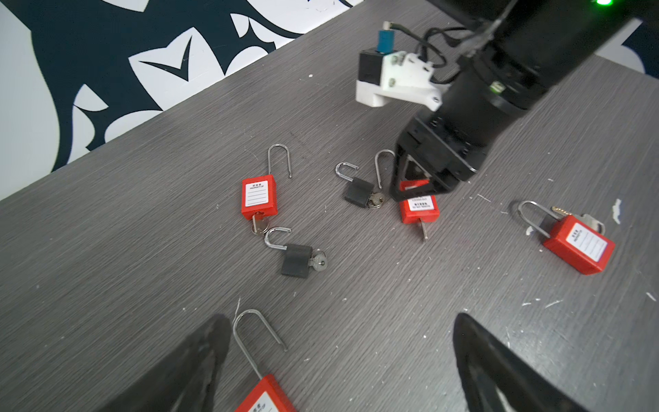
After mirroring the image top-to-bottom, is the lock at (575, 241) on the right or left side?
Right.
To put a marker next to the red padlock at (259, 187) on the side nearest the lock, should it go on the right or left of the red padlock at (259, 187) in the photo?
Right.
